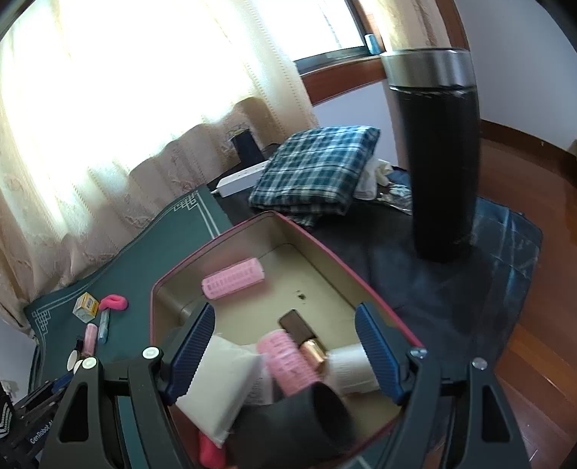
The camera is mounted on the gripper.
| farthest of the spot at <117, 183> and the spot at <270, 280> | spot at <117, 183> |
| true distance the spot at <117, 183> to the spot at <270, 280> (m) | 0.486 |
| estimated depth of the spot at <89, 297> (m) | 0.371 |
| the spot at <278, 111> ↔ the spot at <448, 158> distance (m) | 0.507 |
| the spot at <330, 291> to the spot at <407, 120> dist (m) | 0.171 |
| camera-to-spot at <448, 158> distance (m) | 0.136 |
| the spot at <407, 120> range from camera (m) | 0.144 |
